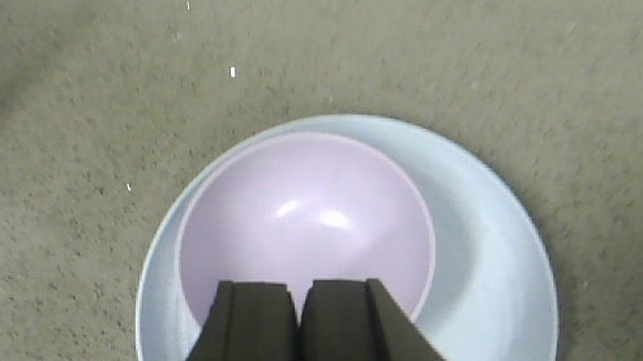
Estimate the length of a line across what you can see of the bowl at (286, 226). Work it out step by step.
Physical span ≈ 13.1 cm
Edge pixels: (180, 229), (432, 223)
Apparent span = √((432 − 180)² + (229 − 223)²) = 252 px
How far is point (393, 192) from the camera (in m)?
0.352
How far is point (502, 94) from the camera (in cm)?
43.7
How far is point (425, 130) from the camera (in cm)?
39.1
